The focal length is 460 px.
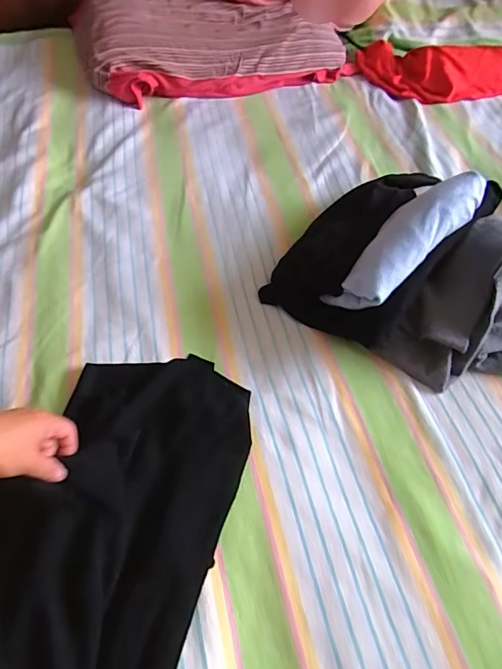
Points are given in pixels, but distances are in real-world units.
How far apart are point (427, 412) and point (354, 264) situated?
8.31 inches

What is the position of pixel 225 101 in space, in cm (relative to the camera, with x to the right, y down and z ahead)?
(-5.5, -50.3, 97.4)

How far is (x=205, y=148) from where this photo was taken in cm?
91.0

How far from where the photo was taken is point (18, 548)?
0.460 m

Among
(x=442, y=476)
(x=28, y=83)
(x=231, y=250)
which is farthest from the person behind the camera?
(x=28, y=83)

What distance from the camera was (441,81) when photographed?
1.002 metres

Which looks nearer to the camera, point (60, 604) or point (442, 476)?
point (60, 604)

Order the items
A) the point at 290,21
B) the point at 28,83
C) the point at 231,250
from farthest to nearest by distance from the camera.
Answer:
1. the point at 290,21
2. the point at 28,83
3. the point at 231,250

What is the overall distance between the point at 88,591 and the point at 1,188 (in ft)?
2.228

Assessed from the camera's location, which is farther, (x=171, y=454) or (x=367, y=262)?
(x=367, y=262)

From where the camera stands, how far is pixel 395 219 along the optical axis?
60.9cm

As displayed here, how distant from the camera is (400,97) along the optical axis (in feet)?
3.333

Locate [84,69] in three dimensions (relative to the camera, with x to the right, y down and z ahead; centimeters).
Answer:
(-37.9, -60.2, 101.9)

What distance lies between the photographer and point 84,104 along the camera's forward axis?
94.5cm

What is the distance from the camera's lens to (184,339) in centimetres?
63.3

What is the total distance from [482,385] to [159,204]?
0.584 m

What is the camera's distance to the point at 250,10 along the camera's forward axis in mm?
1062

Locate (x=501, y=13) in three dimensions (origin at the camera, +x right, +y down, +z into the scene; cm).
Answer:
(62.5, -80.1, 113.3)

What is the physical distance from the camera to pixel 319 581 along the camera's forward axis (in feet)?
1.542

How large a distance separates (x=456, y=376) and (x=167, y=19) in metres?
0.992

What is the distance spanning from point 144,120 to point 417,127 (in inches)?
22.27

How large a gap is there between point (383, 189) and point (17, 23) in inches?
39.87

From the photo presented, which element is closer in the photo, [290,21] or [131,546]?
[131,546]
